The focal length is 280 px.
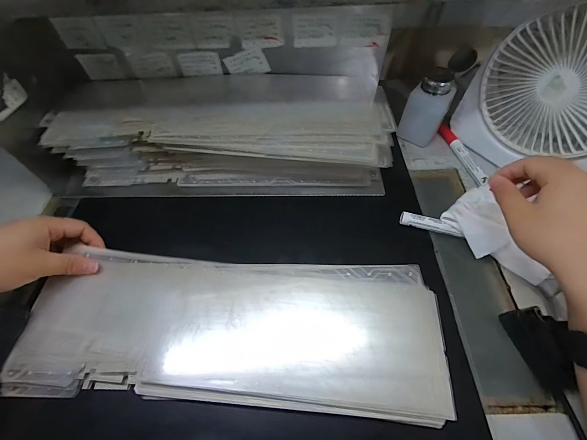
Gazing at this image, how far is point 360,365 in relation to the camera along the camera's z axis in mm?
262

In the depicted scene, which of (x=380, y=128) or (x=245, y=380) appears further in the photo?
(x=380, y=128)

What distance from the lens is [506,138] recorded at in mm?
391

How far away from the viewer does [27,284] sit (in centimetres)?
29.1

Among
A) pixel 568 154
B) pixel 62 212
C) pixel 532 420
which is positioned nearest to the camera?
pixel 532 420

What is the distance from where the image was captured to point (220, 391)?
254 millimetres

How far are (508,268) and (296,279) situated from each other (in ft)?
0.83

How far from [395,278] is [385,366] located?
90 mm

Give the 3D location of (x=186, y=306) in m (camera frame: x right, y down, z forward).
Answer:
(-0.111, 0.090, 0.295)

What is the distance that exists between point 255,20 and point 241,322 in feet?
1.22

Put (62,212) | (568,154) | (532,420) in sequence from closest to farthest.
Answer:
(532,420)
(568,154)
(62,212)

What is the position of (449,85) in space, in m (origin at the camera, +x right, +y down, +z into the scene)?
(0.211, -0.182, 0.385)

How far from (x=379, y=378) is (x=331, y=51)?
40.9cm

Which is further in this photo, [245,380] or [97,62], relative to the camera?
[97,62]

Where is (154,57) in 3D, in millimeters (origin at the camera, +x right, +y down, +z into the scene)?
(-199, -232, 406)

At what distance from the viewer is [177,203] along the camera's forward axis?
0.43m

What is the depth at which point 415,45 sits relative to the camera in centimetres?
53.9

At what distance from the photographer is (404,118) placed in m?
0.43

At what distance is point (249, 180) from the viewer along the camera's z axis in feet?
1.33

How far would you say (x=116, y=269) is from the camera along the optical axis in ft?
1.06

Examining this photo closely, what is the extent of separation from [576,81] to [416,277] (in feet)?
0.90

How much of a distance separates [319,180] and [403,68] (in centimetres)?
35.0

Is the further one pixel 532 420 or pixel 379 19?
pixel 379 19
